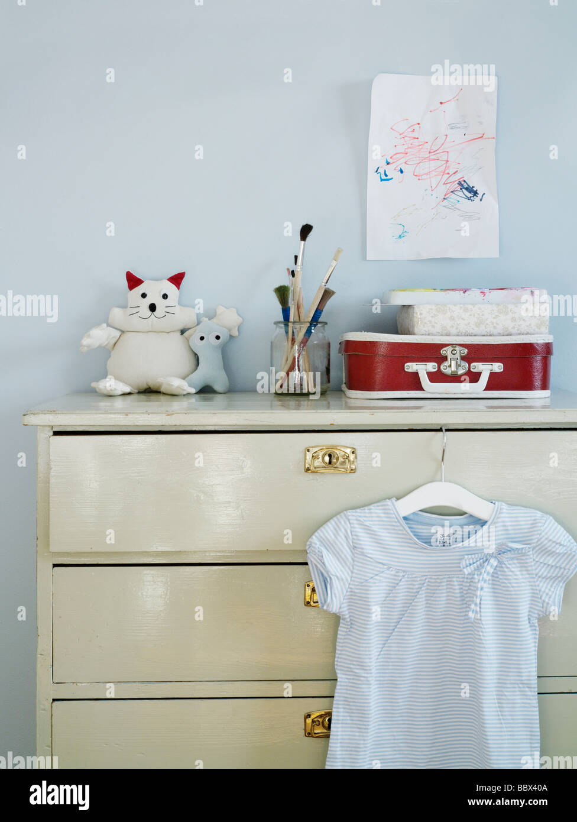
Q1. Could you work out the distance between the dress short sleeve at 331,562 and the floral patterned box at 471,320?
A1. Approximately 43.3cm.

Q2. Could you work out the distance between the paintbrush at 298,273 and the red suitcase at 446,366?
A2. Approximately 28.7cm.

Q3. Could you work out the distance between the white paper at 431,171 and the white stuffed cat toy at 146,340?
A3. Approximately 56.7cm.

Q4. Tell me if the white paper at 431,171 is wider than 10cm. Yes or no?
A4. Yes

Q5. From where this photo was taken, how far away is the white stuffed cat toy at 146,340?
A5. It's roughly 158.7cm from the lens.

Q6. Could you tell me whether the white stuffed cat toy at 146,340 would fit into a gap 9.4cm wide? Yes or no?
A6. No

